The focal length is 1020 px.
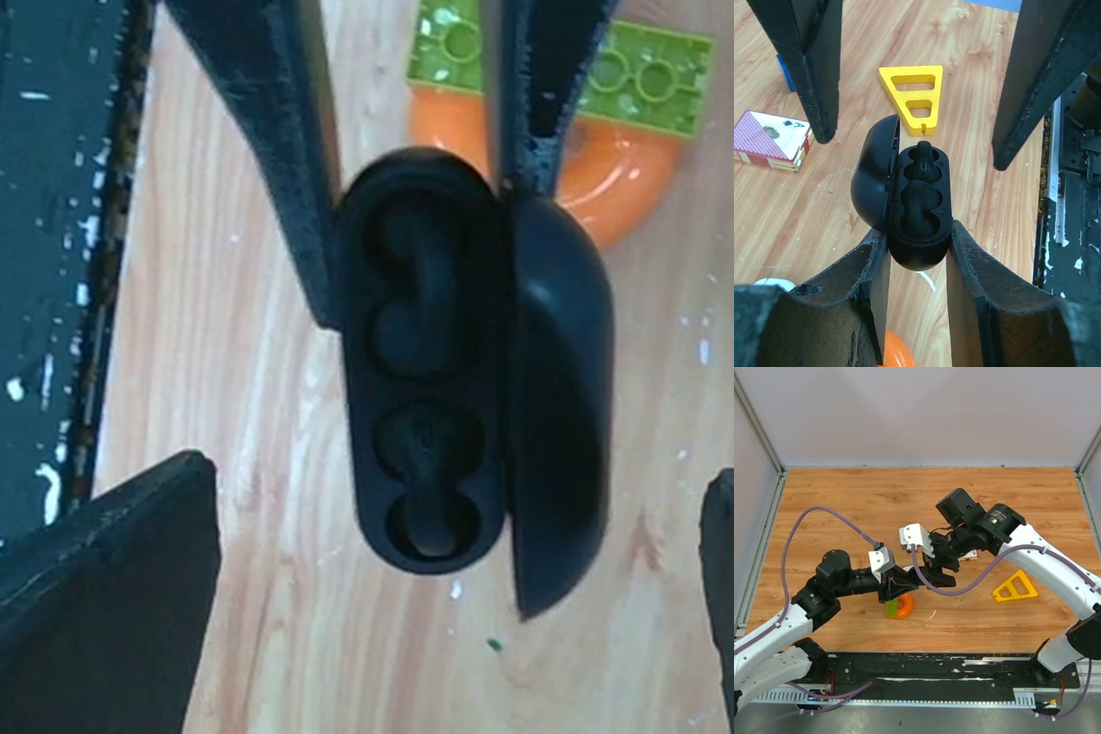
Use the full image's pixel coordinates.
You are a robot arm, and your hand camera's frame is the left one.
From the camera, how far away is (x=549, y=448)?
0.13 m

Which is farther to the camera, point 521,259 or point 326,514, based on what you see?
point 326,514

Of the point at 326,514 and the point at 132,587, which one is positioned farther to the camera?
the point at 326,514

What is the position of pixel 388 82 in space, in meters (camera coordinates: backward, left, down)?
(-0.361, -0.009, -0.101)

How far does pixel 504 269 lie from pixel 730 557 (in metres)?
0.05

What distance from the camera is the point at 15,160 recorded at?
380mm

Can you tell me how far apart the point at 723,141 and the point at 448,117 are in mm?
99

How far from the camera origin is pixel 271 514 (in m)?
0.38

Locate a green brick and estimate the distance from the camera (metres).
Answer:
[653, 76], 0.321 metres

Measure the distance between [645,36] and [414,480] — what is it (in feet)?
0.74

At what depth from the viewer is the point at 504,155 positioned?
0.14 m

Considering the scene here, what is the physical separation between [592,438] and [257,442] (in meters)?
0.26

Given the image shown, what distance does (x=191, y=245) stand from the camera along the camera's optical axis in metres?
0.38

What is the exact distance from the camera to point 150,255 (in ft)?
1.24

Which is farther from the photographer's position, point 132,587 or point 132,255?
point 132,255

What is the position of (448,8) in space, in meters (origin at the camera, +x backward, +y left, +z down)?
(-0.335, -0.027, -0.118)

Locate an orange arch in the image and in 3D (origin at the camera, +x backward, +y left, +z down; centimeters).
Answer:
[616,191], at (-34.1, -8.6, -6.0)

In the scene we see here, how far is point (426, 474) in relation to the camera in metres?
0.15

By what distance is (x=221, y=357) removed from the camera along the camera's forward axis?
0.38 meters
